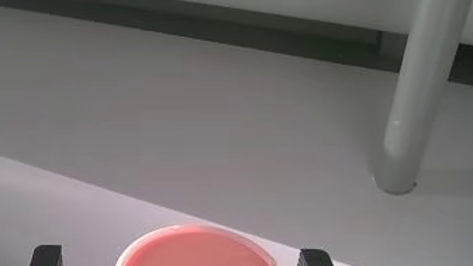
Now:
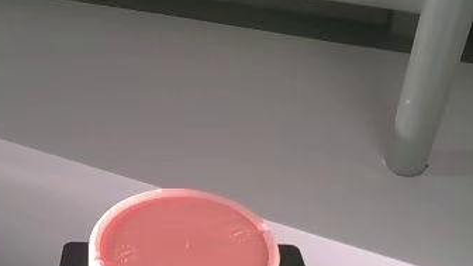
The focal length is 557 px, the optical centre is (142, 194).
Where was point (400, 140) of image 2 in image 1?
[389, 159]
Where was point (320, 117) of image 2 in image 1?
[312, 135]
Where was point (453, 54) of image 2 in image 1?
[441, 77]
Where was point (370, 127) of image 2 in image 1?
[361, 145]
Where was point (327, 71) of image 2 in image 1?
[319, 89]
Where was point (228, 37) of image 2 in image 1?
[222, 55]
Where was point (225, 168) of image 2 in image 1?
[219, 185]
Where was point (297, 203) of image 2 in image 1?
[290, 220]
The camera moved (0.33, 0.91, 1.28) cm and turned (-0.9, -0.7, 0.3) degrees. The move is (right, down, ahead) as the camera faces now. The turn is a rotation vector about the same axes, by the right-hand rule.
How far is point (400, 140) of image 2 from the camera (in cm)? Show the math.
Same point in image 1: (389, 159)
Lens distortion: small
Without the rotation = (389, 159) rotated by (0.9, 0.7, -0.3) degrees = (397, 149)
Disparity in y = 149 - 140 = 9 px, too small to triangulate
Depth by eye ~ 64.3 cm
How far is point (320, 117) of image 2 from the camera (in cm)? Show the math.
Same point in image 1: (312, 135)
Lens distortion: small
Without the rotation = (312, 135) rotated by (0.9, 0.7, -0.3) degrees = (319, 125)
Disparity in y = 125 - 117 = 8 px, too small to triangulate
Depth by eye ~ 75.9 cm
